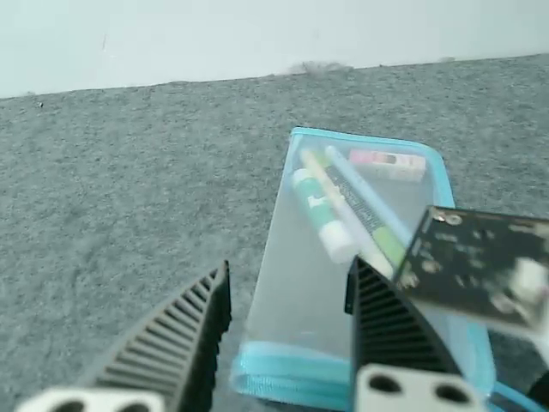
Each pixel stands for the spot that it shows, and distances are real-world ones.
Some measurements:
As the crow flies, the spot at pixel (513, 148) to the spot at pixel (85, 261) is three hundred fourteen millimetres.
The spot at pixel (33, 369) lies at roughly two hundred thirteen millimetres from the camera.
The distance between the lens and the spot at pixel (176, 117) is three hundred fifty-two millimetres.
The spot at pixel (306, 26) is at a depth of three hundred seventy-five millimetres.
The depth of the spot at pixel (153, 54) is three hundred ninety-six millimetres.
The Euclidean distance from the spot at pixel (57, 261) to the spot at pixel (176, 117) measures one hundred sixty millimetres.
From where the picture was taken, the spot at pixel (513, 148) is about two hundred eighty-nine millimetres away.
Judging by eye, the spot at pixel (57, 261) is two hundred fifty-eight millimetres from the camera.
